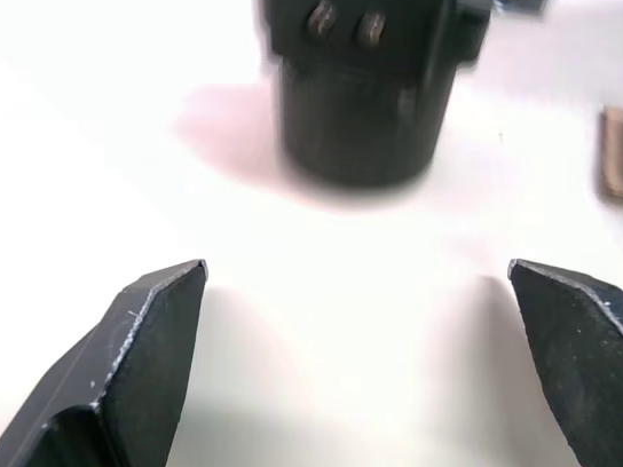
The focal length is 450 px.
which one closer to camera, the point at x=220, y=324 or the point at x=164, y=409?
Answer:
The point at x=164, y=409
what is distance of the point at x=359, y=408 to the camera
Answer:
88mm
Now determine: the point at x=298, y=437 or the point at x=315, y=232, which is farther from the camera?
Answer:
The point at x=315, y=232
the point at x=593, y=334 further than 100mm from cam
Reply YES or NO.
Answer:
NO
Give me the range from the camera to the point at x=473, y=58.
Answer:
100mm
